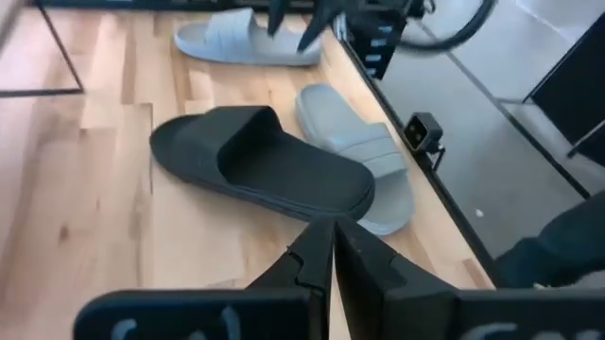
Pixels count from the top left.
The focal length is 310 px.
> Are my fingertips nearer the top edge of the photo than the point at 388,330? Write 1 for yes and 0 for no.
1
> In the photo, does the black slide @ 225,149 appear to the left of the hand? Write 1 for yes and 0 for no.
1
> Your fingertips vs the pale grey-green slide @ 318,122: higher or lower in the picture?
lower
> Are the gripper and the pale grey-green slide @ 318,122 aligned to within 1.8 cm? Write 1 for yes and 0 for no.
0
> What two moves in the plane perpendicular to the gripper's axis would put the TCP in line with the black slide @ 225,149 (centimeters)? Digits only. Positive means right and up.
[-10.3, -4.0]
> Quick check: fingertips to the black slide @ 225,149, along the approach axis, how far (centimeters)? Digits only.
24.5
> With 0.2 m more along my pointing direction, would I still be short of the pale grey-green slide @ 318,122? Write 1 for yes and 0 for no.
1
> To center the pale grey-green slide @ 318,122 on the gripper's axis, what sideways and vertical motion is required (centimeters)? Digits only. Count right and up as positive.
[0.9, -3.6]
